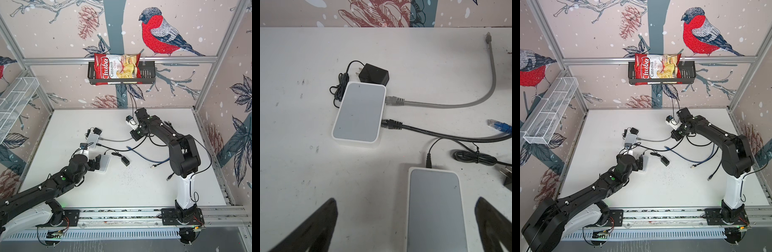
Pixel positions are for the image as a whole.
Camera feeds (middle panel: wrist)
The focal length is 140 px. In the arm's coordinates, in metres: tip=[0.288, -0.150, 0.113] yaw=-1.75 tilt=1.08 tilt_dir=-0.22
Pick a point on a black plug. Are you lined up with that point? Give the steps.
Black plug: at (392, 124)
Spot straight below the gripper: (396, 216)
Gap right in the image ≈ -0.012 m
Gap up in the image ≈ 0.124 m
Image right, in the arm's axes = (cos(yaw), sin(yaw)) = (cos(-1.75), sin(-1.75)) = (-0.178, -0.984)
Image up, in the arm's axes = (-sin(yaw), cos(yaw)) = (0.984, -0.178)
Move = gap right × image right + gap up × image up = -0.012 × (-0.178, -0.984) + 0.124 × (0.984, -0.178) = (0.124, -0.010) m
Target = tip + move = (0.288, -0.150) + (0.124, -0.010) = (0.412, -0.160) m
Length of the move = √(0.124² + (-0.010)²) = 0.124 m
Lined up (within 0.02 m)? 0.124 ≥ 0.02, so no
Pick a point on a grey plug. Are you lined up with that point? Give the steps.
Grey plug: at (393, 101)
Spot straight below the gripper: (396, 216)
Gap right in the image ≈ -0.011 m
Gap up in the image ≈ 0.177 m
Image right, in the arm's axes = (cos(yaw), sin(yaw)) = (cos(-1.75), sin(-1.75)) = (-0.178, -0.984)
Image up, in the arm's axes = (-sin(yaw), cos(yaw)) = (0.984, -0.178)
Move = gap right × image right + gap up × image up = -0.011 × (-0.178, -0.984) + 0.177 × (0.984, -0.178) = (0.176, -0.021) m
Target = tip + move = (0.288, -0.150) + (0.176, -0.021) = (0.464, -0.171) m
Length of the move = √(0.176² + (-0.021)²) = 0.177 m
Lined up (within 0.02 m)? 0.177 ≥ 0.02, so no
